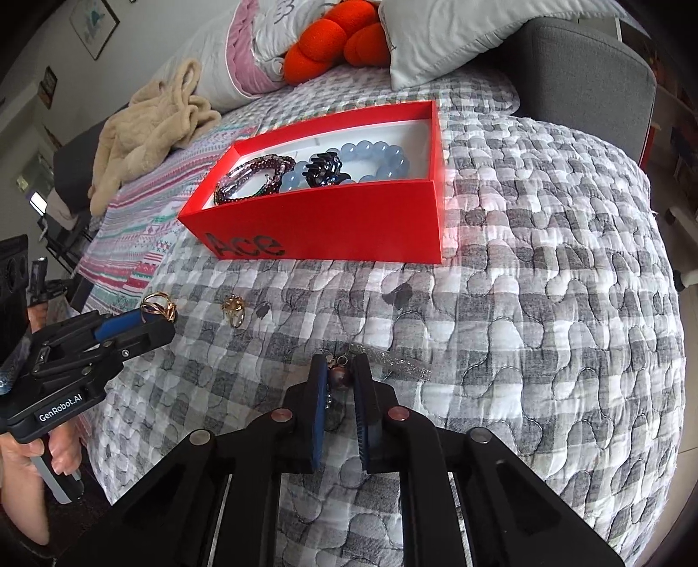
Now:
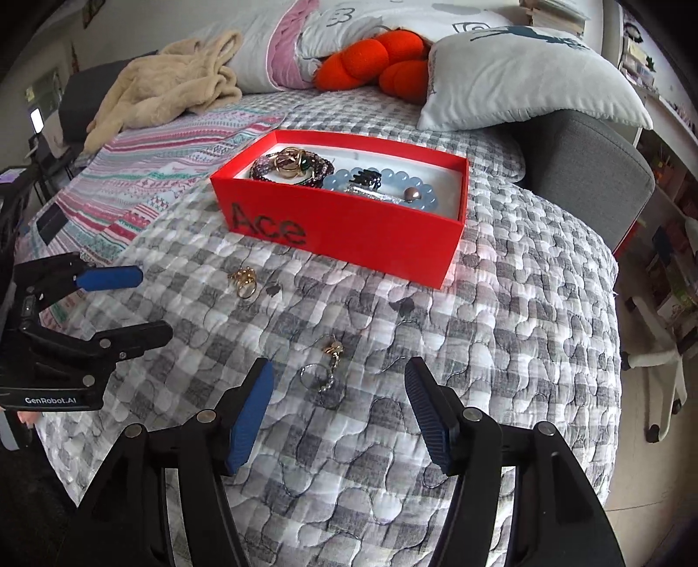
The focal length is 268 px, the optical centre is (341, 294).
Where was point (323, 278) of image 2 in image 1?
[310, 284]
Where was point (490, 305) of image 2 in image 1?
[508, 267]
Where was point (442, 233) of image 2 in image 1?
[413, 198]
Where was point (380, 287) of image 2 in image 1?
[371, 279]
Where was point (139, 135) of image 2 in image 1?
[138, 186]
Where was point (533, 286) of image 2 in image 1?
[558, 228]
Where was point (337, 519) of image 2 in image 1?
[350, 546]
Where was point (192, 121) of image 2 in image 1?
[180, 156]
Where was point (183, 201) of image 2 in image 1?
[178, 241]
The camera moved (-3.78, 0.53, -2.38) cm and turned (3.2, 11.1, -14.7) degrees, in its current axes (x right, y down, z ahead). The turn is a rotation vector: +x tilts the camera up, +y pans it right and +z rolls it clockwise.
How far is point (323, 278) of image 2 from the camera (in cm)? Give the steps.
Same point in image 1: (310, 284)
Lens distortion: small
Corrected for the turn = (310, 284) rotated by (-3.2, -11.1, 14.7) degrees = (258, 284)
Shift in x = 258 − 323 = -65 px
Pixels from centre = 258 − 341 = -83 px
Depth = (focal length × move right − pixels from centre × move ahead) / shift = (268 × (-3.78) − (-83) × (-2.38)) / (-65) = (-1013.04 − 197.54) / (-65) = -1210.58 / (-65) = 18.6 cm
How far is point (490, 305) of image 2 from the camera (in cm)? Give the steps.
Same point in image 1: (508, 267)
Lens distortion: too large to triangulate
Estimated depth ≈ 16.4 cm
